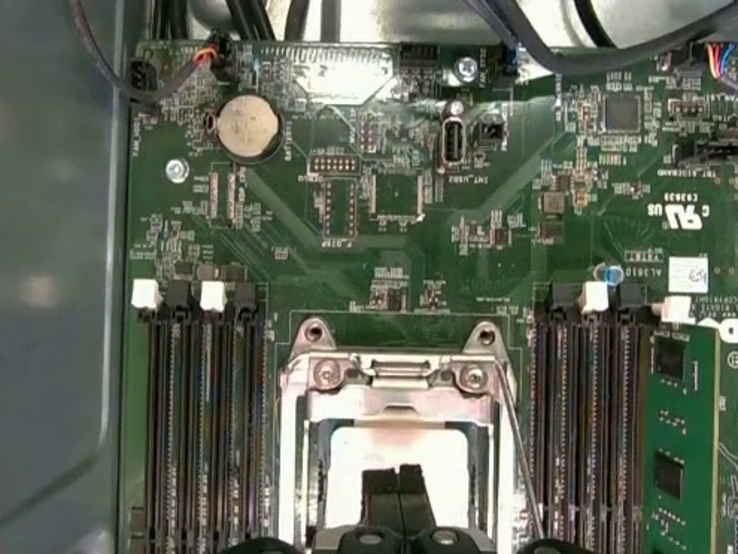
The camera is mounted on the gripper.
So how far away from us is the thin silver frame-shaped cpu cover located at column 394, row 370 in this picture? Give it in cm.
18.8
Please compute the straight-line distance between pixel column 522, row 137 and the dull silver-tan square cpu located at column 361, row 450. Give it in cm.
11.3
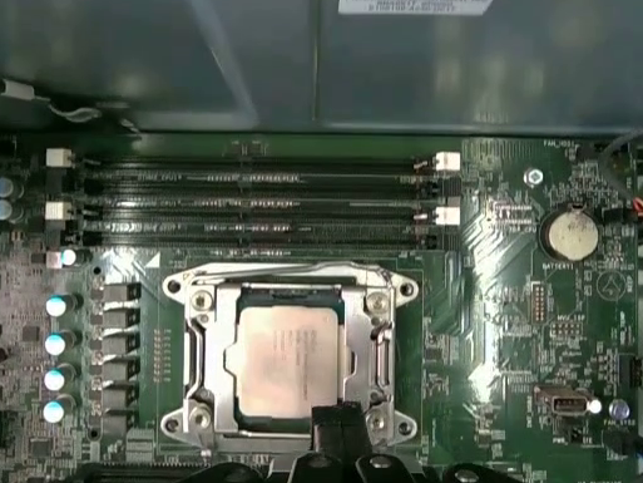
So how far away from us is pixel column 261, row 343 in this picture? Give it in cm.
19.4
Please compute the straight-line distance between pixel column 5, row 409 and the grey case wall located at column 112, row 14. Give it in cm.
17.0
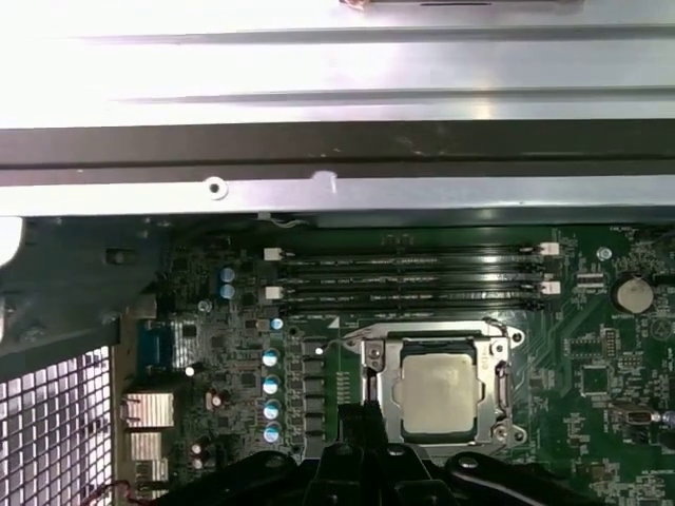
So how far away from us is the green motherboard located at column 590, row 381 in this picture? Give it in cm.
23.7
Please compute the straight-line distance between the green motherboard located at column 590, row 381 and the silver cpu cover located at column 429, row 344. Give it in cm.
9.6
